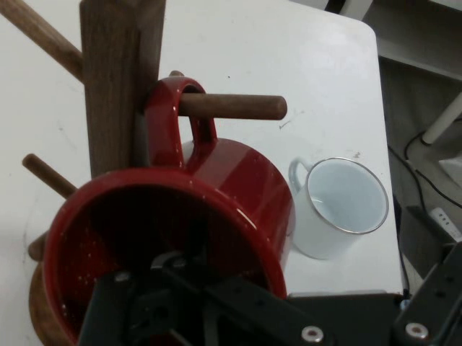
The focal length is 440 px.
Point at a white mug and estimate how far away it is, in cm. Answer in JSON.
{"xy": [341, 201], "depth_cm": 46.5}
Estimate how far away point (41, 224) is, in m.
0.40
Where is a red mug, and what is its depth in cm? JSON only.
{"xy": [212, 185], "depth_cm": 15.5}
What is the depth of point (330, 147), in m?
0.54
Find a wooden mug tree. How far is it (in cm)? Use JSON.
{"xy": [120, 30], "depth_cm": 14.7}
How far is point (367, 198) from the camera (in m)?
0.43
